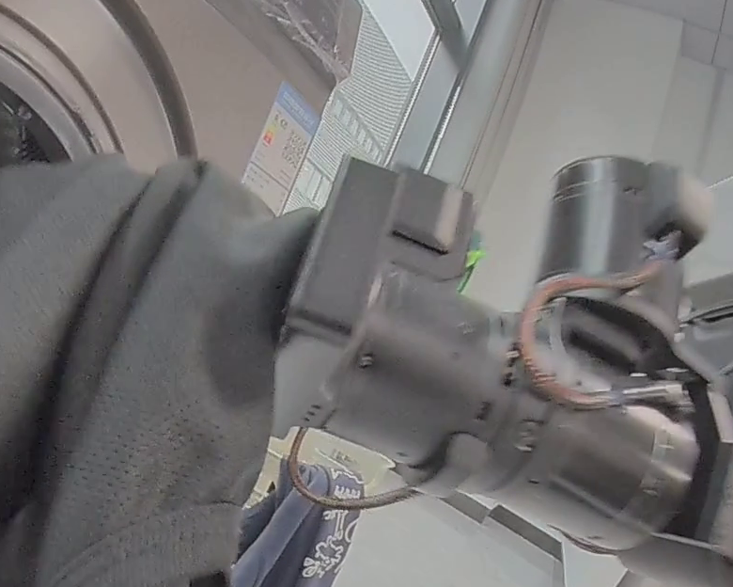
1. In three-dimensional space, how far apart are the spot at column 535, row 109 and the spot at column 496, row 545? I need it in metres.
Roughly 2.210 metres in a straight line.
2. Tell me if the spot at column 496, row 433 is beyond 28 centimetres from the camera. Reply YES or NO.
NO.
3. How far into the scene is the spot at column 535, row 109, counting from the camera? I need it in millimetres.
Roughly 2742 millimetres from the viewpoint.
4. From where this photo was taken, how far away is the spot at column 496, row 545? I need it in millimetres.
Its depth is about 2054 millimetres.
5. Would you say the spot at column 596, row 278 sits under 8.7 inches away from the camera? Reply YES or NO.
YES.
